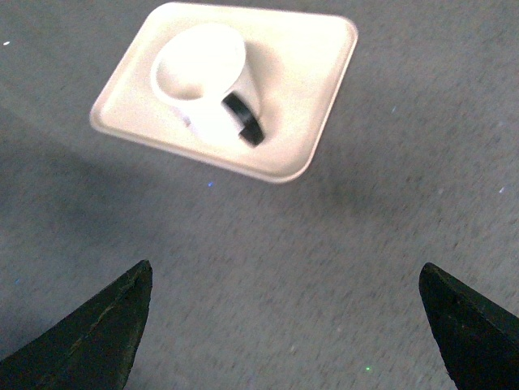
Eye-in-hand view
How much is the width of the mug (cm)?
around 9.0 cm
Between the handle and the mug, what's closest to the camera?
the handle
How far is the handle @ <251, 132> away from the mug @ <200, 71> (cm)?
around 11.4 cm
